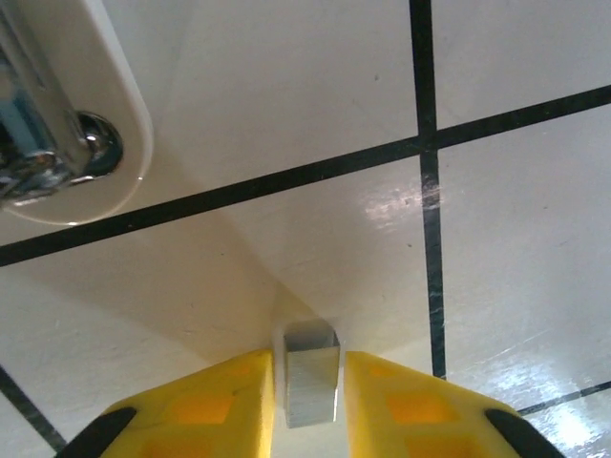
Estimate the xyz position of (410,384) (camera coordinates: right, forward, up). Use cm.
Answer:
(2.1, 7.3, -3.0)

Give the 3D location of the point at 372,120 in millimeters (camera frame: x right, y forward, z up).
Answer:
(13, 71, 21)

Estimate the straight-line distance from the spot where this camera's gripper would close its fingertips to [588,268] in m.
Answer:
0.078

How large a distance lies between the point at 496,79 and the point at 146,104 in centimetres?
6.4

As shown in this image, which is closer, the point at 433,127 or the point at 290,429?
the point at 433,127

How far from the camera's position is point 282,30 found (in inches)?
2.40

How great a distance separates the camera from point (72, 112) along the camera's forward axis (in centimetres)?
5.0

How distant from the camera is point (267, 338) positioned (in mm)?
90

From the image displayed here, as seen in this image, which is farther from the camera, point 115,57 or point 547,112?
point 547,112

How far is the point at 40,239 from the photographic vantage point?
0.069 m

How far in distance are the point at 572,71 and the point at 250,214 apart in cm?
6.9

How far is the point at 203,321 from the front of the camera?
0.084 metres

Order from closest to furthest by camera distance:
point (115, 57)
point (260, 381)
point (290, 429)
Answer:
1. point (115, 57)
2. point (260, 381)
3. point (290, 429)

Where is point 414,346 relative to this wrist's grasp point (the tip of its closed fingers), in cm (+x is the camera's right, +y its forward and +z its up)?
(2.8, 0.7, 0.3)

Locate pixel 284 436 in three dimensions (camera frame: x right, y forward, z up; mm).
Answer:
(-5, 108, -59)

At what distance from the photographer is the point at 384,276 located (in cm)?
8.8

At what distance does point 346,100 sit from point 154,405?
6.4 cm

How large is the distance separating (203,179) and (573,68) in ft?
0.245

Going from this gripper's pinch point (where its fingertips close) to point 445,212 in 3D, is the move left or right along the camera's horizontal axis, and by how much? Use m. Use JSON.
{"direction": "right", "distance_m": 0.030}

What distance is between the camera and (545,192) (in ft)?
0.280

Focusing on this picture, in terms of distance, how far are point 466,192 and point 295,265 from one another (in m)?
0.040

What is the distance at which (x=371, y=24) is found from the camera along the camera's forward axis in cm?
6.3

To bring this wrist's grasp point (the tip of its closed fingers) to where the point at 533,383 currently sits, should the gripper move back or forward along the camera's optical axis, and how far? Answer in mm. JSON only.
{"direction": "forward", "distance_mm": 24}

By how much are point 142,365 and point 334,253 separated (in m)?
0.051

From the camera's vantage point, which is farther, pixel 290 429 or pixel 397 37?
pixel 290 429

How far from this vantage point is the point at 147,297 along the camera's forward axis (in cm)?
7.9

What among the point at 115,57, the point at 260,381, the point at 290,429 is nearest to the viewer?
the point at 115,57
